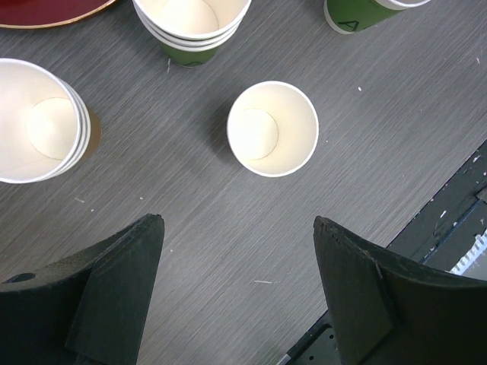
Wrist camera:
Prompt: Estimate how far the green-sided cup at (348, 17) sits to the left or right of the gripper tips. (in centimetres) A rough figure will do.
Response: Right by 12 cm

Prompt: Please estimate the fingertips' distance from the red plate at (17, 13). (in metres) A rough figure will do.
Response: 0.33 m

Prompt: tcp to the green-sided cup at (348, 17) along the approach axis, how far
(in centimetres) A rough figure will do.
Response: 27 cm

